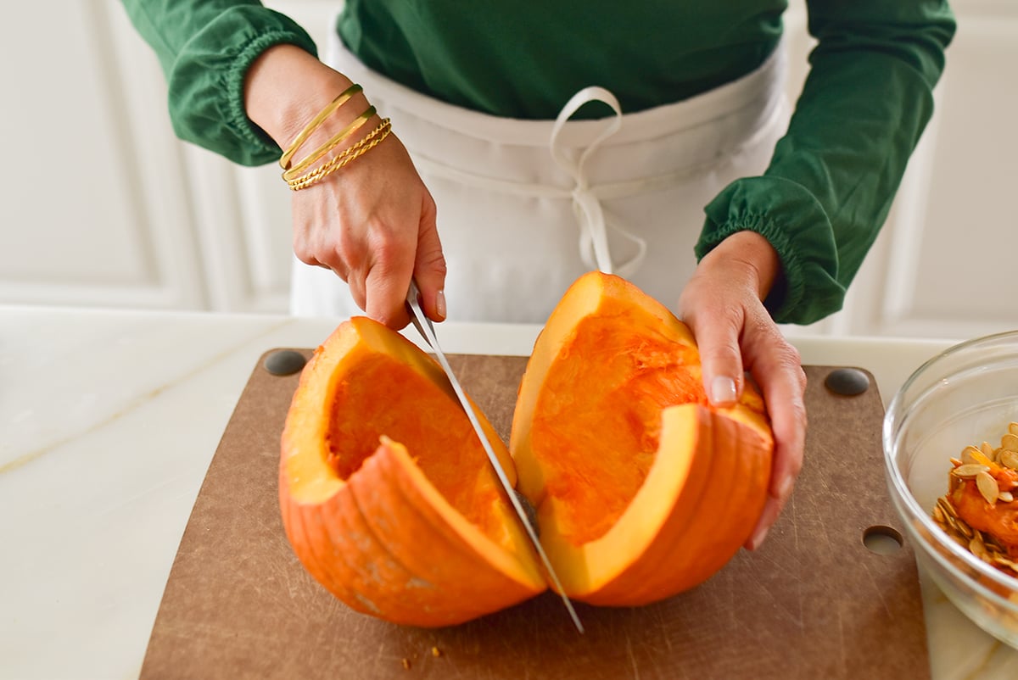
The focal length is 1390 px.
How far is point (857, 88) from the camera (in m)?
0.90
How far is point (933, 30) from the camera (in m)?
0.91
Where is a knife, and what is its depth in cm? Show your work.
Location: (489, 450)
Edges: (412, 279), (580, 630)
Apparent span = sqrt((580 - 412)**2 + (630 - 279)**2) = 389 px
Real span ~ 21.7 cm
Depth = focal length * real span / apparent span = 1390 * 21.7 / 389 = 77.5 cm
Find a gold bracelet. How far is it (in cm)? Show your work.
Location: (341, 161)
Edges: (293, 189), (391, 130)
Apparent span = sqrt((391 - 293)**2 + (189 - 130)**2) = 114 px
Real span ~ 6.3 cm
Depth = focal length * real span / apparent span = 1390 * 6.3 / 114 = 76.8 cm
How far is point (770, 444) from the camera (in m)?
0.68
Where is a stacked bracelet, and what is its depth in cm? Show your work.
Location: (341, 158)
Edges: (284, 181), (375, 111)
Apparent span = sqrt((375 - 284)**2 + (181 - 111)**2) = 115 px
Real span ~ 6.3 cm
Depth = focal length * real span / apparent span = 1390 * 6.3 / 115 = 76.1 cm
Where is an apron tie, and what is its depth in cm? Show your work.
Location: (584, 191)
Edges: (577, 92), (607, 272)
Apparent span = sqrt((607 - 577)**2 + (272 - 92)**2) = 182 px
Real span ~ 12.2 cm
Depth = focal length * real span / apparent span = 1390 * 12.2 / 182 = 93.2 cm
